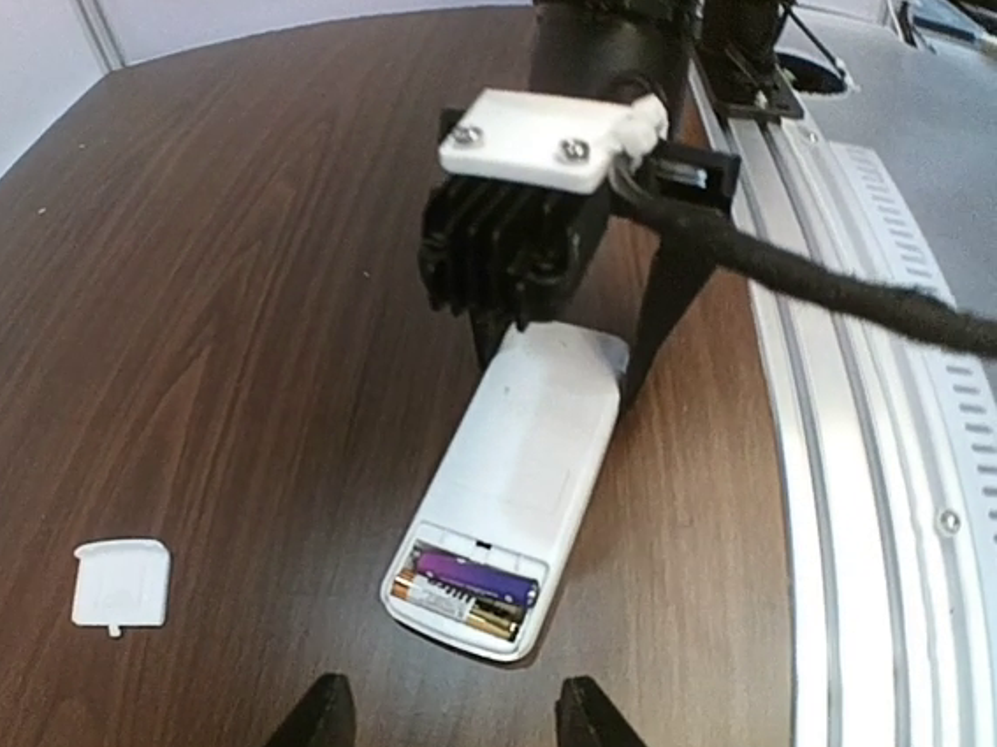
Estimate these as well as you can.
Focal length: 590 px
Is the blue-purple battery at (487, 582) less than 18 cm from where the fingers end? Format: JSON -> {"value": true}
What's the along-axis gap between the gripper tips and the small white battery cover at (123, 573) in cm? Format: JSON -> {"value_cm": 10.3}
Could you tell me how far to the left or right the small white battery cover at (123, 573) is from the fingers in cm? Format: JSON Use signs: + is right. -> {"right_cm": -14.0}
